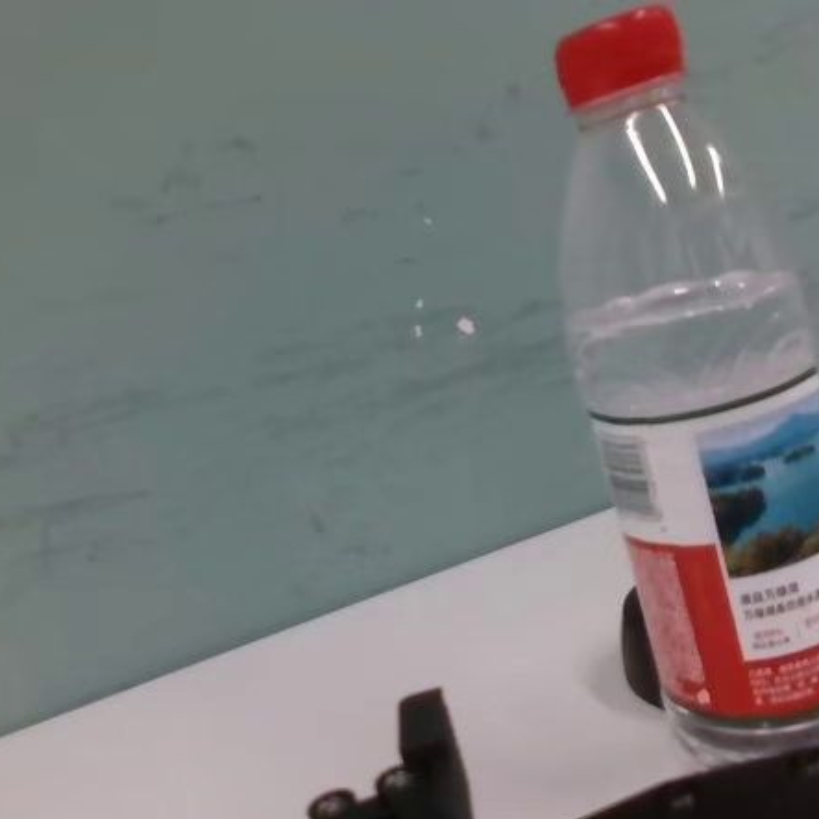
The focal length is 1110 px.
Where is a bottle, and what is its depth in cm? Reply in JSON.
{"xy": [686, 318], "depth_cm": 28.3}
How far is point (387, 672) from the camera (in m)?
0.495
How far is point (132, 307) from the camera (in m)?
0.533
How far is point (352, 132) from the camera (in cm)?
55.0
